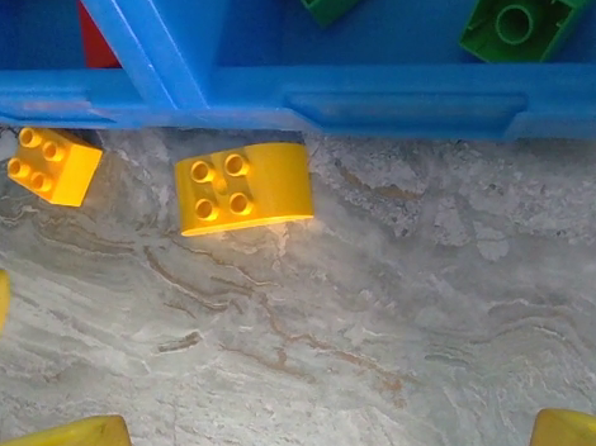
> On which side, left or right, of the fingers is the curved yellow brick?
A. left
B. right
A. left
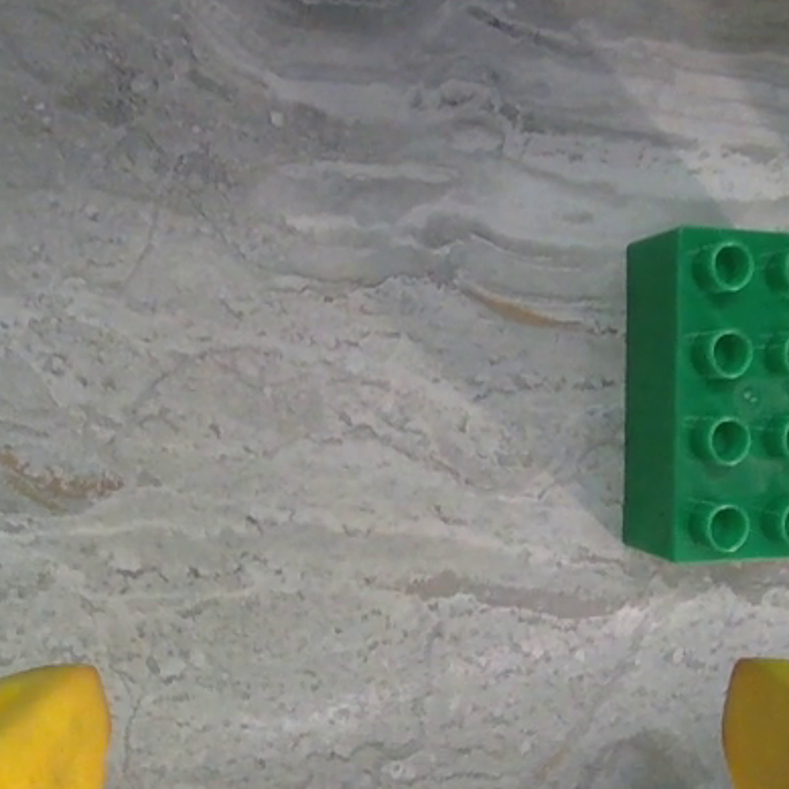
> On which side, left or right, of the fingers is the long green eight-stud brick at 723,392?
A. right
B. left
A. right
